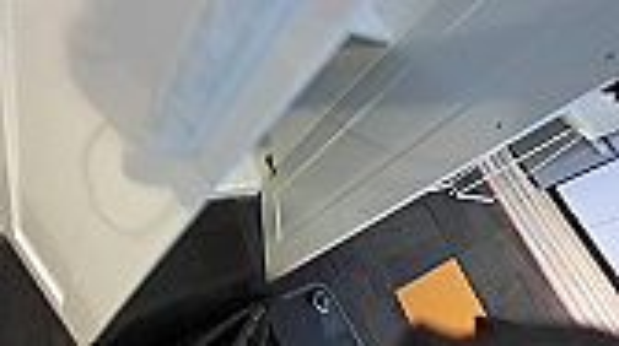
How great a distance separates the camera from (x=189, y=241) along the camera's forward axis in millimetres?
1118

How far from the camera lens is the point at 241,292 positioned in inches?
44.20

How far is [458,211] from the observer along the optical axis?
2199mm

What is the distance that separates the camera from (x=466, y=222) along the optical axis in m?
2.170

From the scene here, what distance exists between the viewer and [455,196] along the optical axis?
2270 millimetres

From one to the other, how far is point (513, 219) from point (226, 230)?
92.20 inches

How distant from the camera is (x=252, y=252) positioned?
1224 millimetres

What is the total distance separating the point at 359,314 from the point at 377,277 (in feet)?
0.709

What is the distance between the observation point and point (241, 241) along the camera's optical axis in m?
1.227

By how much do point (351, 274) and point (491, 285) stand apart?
1.092 m

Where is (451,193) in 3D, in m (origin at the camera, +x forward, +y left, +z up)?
(2.278, -1.010, -0.076)

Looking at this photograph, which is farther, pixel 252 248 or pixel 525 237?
pixel 525 237

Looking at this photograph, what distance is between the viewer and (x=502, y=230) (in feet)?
7.940

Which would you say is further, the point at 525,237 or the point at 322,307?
the point at 525,237

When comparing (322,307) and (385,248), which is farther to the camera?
(385,248)

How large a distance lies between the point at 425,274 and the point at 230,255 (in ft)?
3.366

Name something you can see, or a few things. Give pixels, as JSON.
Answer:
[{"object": "white wardrobe panel", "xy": [388, 138]}, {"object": "small black hook", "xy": [270, 163]}, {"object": "orange square", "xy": [443, 299]}]

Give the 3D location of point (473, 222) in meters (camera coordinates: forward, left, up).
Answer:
(2.229, -1.139, -0.274)
